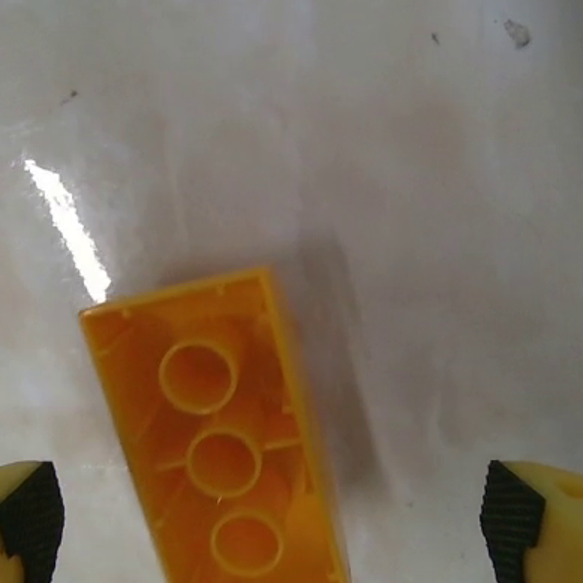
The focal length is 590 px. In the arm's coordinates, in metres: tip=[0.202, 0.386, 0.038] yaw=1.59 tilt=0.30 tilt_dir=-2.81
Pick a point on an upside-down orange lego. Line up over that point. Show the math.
Upside-down orange lego: at (218, 457)
Going straight down, the gripper lands at: (278, 465)
Error right in the image ≈ -0.010 m
Error up in the image ≈ 0.001 m
Image right, in the arm's axes = (cos(yaw), sin(yaw)) = (cos(1.59), sin(1.59)) = (-0.019, 1.000)
Image up, in the arm's axes = (-sin(yaw), cos(yaw)) = (-1.000, -0.019)
Move = error right × image right + error up × image up = -0.010 × (-0.019, 1.000) + 0.001 × (-1.000, -0.019) = (-0.001, -0.010) m
Target = tip + move = (0.202, 0.386) + (-0.001, -0.010) = (0.201, 0.376) m
Distance to move = √((-0.001)² + (-0.010)²) = 0.010 m
Lined up before moving (within 0.02 m)? 0.010 < 0.02, so yes
